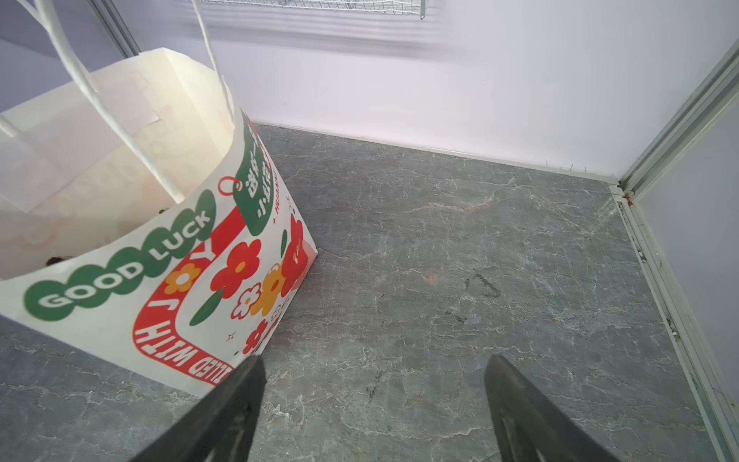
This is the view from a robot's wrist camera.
Please tell me the depth of the surface at 490,205 as seen from the camera. Report lengths in cm. Roughly is fine. Write numbers in words.
Answer: forty-eight centimetres
How far does the surface at 443,156 lie from the point of view of this shot? Report lengths in cm. Roughly is fine. Write numbers in words.
Answer: fifty-eight centimetres
Estimate depth: the surface at 282,119. Report lengths in cm. Roughly is fine. Write numbers in words.
Answer: sixty-nine centimetres
For this photo, is the surface at 517,307 or the surface at 359,437 closer to the camera?
Answer: the surface at 359,437
Between the surface at 143,232 and the surface at 254,82, which is further from where the shot was taken?
Answer: the surface at 254,82
How far is the surface at 517,307 to the surface at 282,119? Report lengths in cm. Roughly is fine. Write numbers in words.
Answer: sixty-six centimetres
Estimate, in the real 3D scene, the distance from the surface at 490,205 to the surface at 143,232. Report lengths in cm. Roughly is fine. Write numbers in words.
Answer: forty-nine centimetres
